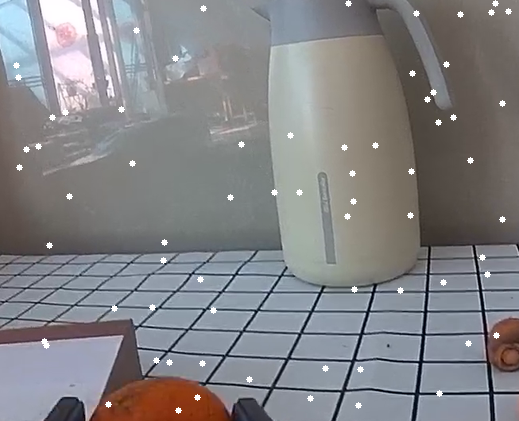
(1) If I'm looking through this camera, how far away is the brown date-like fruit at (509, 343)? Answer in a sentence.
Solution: From the viewpoint of this photo, the brown date-like fruit at (509, 343) is 34.8 cm away.
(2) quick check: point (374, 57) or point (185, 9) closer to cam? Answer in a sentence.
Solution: Out of point (374, 57) and point (185, 9), closest to the camera is point (374, 57).
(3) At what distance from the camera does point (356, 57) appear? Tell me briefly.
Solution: The image puts point (356, 57) at a depth of 48.7 cm.
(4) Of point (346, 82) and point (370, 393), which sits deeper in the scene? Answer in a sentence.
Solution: Of point (346, 82) and point (370, 393), the one with the larger depth is point (346, 82).
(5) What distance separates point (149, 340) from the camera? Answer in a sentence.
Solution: Relative to the camera, point (149, 340) sits at a depth of 46.4 cm.
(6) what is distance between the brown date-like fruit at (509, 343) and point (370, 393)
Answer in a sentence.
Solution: In the real scene, the brown date-like fruit at (509, 343) and point (370, 393) are separated by 9.5 cm, point to point.
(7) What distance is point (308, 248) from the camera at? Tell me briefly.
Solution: Looking through the camera, point (308, 248) is about 52.5 cm away.
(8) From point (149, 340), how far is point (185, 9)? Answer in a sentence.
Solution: Measured point to point, point (149, 340) and point (185, 9) are 38.3 cm apart.
